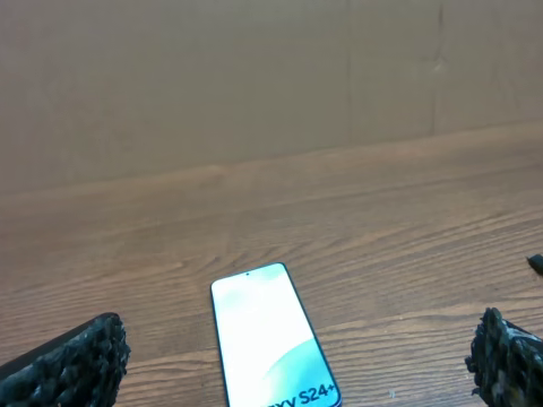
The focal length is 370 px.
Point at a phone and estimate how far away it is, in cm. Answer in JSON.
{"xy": [276, 369], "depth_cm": 26.5}
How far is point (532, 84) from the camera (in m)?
0.62
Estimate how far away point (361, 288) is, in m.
0.34
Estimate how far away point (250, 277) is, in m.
0.35
